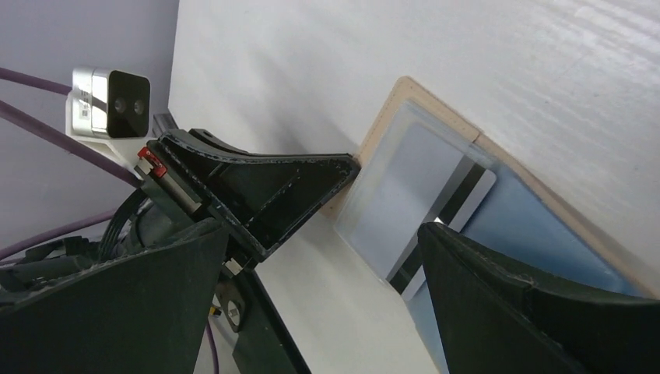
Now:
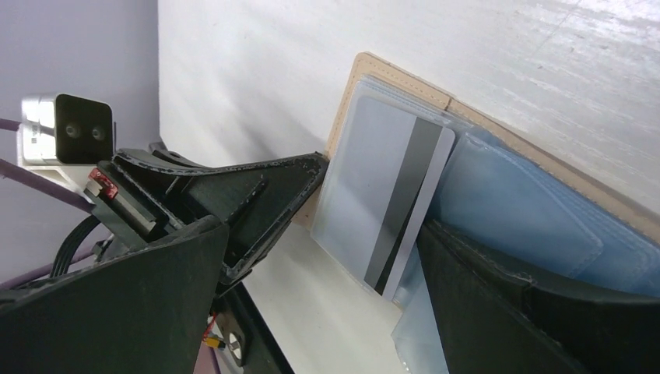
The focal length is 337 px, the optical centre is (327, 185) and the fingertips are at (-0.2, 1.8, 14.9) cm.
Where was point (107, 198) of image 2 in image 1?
[156, 176]
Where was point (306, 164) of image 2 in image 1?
[339, 165]
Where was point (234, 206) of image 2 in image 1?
[271, 195]
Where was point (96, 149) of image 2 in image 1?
[135, 122]
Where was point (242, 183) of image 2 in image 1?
[279, 175]
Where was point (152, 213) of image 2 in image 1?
[198, 194]
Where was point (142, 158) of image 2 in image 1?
[189, 142]
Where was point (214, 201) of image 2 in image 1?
[252, 188]
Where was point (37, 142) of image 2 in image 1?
[88, 115]
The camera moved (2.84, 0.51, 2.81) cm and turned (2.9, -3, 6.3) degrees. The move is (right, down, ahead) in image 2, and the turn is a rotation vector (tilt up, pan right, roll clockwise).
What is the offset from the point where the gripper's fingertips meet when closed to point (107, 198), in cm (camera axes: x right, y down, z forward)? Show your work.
Same point in image 1: (156, 176)
Lens distortion: small
With the camera's turn undone = (156, 176) rotated by (-2.9, 3, -6.3) degrees = (178, 210)
Disparity in x = 178 − 107 = 71 px
Pixels from centre = 178 − 327 = -149 px
Depth = (focal length × move right − pixels from centre × move ahead) ÷ disparity = (337 × 2.84 − (-149) × 2.81) ÷ 71 = (957.08 − (-418.69)) ÷ 71 = 1375.77 ÷ 71 = 19.4 cm
Right of the camera = (x − centre x) × depth ÷ focal length = (107 − 327) × 19.4 ÷ 337 = -12.7 cm
Down from the camera = (y − centre y) × depth ÷ focal length = (198 − 185) × 19.4 ÷ 337 = 0.7 cm
Offset = (right, down, depth) − fingertips = (-12.7, 0.7, 19.4) − (-0.2, 1.8, 14.9) = (-12.5, -1.1, 4.5) cm
Is that point where the fingertips would close? no
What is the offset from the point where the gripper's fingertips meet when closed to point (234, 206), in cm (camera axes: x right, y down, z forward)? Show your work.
Same point in image 1: (271, 195)
Lens distortion: small
With the camera's turn undone = (271, 195) rotated by (-2.9, 3, -6.3) degrees = (291, 217)
Disparity in x = 291 − 234 = 57 px
Pixels from centre = 291 − 327 = -36 px
Depth = (focal length × move right − pixels from centre × move ahead) ÷ disparity = (337 × 2.84 − (-36) × 2.81) ÷ 57 = (957.08 − (-101.16)) ÷ 57 = 1058.24 ÷ 57 = 18.6 cm
Right of the camera = (x − centre x) × depth ÷ focal length = (234 − 327) × 18.6 ÷ 337 = -5.1 cm
Down from the camera = (y − centre y) × depth ÷ focal length = (206 − 185) × 18.6 ÷ 337 = 1.2 cm
Offset = (right, down, depth) − fingertips = (-5.1, 1.2, 18.6) − (-0.2, 1.8, 14.9) = (-4.9, -0.6, 3.7) cm
Is that point where the fingertips would close? no
